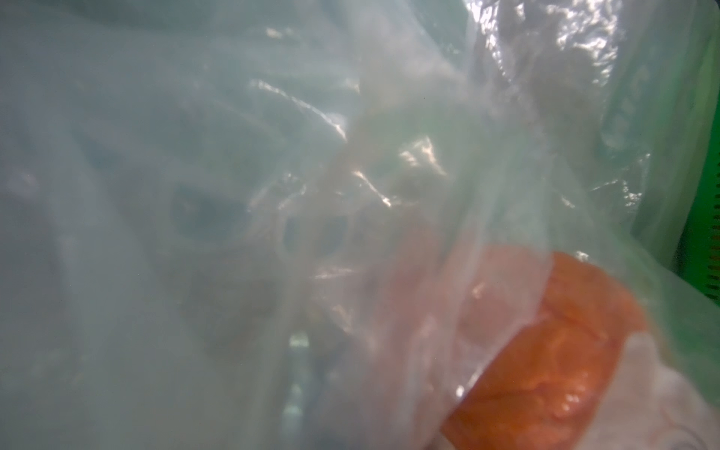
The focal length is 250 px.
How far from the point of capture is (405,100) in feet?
0.215

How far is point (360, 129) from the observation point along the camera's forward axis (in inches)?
2.52

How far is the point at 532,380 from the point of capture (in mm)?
59
